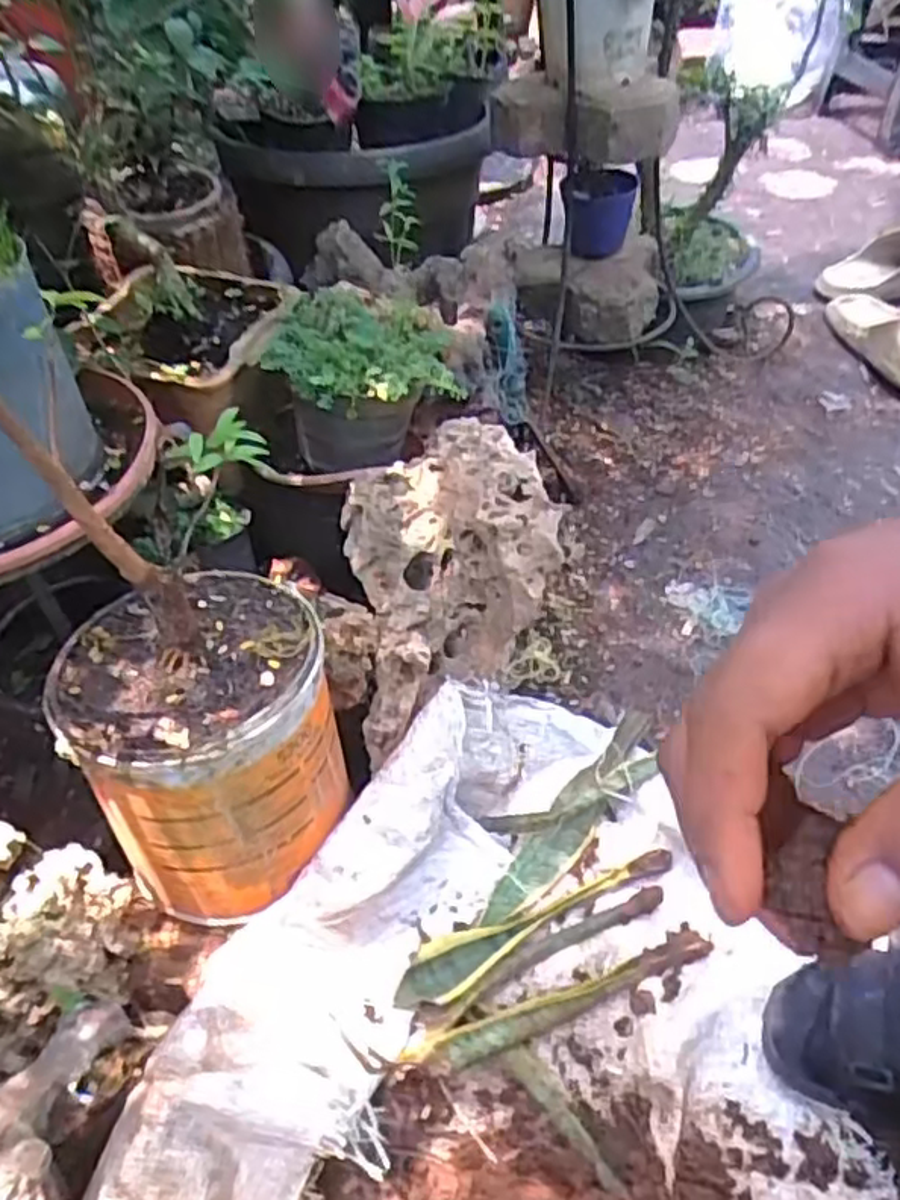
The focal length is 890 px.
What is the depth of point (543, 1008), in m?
0.621
